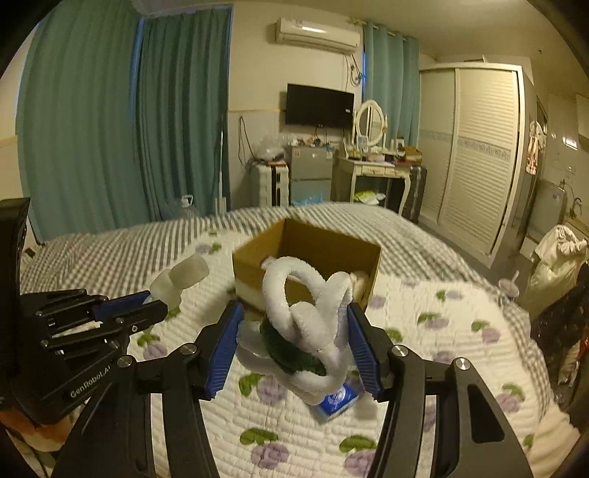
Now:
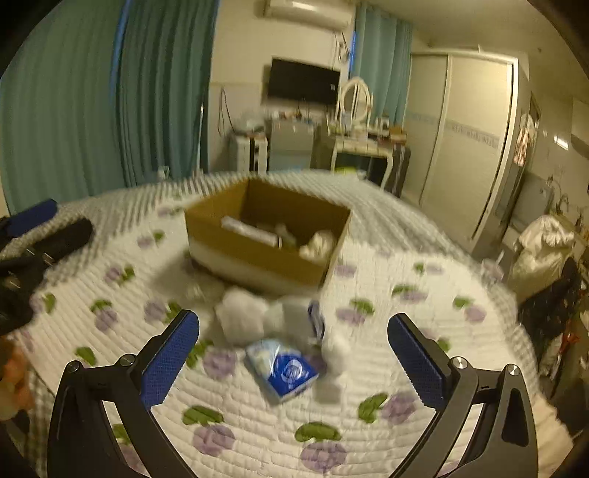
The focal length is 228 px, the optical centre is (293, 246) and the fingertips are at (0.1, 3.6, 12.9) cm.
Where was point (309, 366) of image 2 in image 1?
[350, 389]
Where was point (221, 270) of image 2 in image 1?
[266, 307]
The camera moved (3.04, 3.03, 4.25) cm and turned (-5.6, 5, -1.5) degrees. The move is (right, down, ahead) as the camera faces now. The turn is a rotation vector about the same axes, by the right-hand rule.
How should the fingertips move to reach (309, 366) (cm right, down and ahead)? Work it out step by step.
Match in image 1: (350, 389)
Lens distortion: too large to triangulate
Estimated depth ≈ 23.3 cm
Right of the camera ≈ 1.8 cm
Down from the camera ≈ 13.6 cm
Offset = (right, down, depth) - fingertips = (1.8, 13.6, 23.3) - (0.1, 3.6, 12.9) = (1.7, 10.0, 10.4) cm
Between the fingers? no
